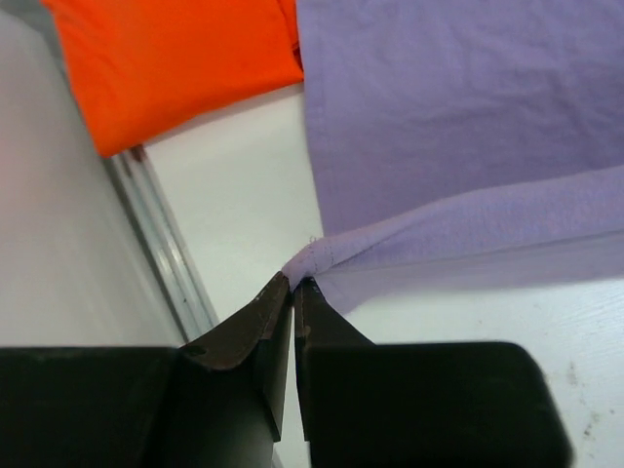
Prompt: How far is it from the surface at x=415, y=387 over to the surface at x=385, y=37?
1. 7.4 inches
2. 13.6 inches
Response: 2

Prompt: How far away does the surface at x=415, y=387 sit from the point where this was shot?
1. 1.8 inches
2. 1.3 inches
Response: 2

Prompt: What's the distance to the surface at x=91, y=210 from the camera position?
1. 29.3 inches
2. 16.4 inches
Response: 2

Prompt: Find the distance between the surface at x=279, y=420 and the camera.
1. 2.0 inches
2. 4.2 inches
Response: 2

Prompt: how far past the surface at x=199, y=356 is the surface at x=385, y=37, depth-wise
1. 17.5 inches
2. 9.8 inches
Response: 2

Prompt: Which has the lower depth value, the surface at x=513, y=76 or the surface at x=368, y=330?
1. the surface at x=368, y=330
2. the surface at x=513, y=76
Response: 2

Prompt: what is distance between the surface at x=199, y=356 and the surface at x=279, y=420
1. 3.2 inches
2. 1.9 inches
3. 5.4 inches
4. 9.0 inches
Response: 2

